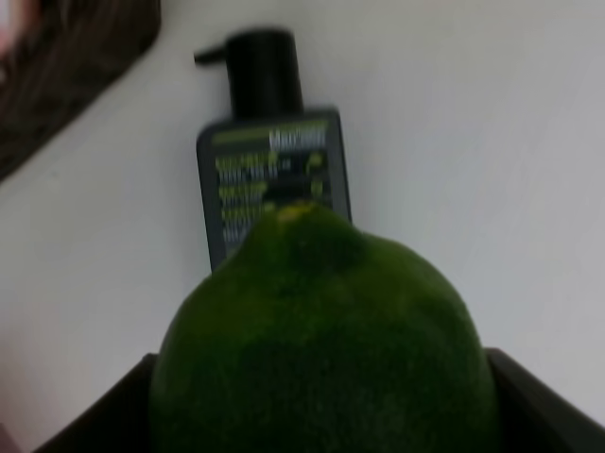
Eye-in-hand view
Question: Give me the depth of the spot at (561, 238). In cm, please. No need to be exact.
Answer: roughly 28 cm

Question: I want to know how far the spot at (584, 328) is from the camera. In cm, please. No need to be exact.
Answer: roughly 28 cm

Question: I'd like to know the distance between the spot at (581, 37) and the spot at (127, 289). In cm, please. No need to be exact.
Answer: roughly 25 cm

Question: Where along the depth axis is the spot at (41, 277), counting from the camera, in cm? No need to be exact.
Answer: roughly 28 cm

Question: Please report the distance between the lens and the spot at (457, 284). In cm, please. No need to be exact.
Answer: roughly 28 cm

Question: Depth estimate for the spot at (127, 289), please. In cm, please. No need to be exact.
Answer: roughly 28 cm

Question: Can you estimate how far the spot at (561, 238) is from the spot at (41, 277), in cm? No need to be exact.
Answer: roughly 25 cm

